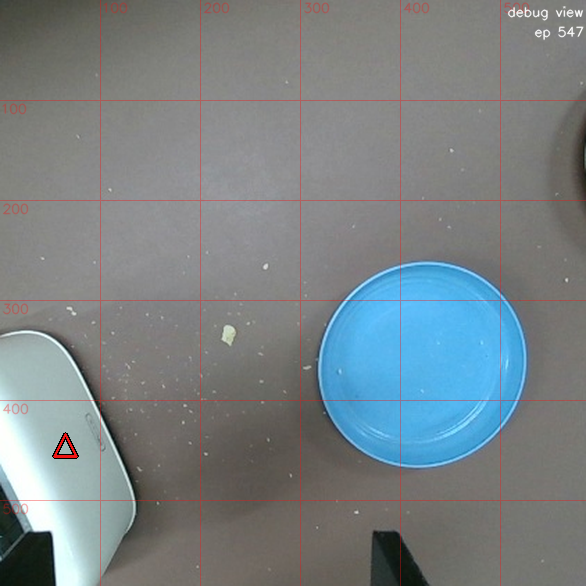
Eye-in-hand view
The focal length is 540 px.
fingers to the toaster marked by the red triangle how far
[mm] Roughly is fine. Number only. 302
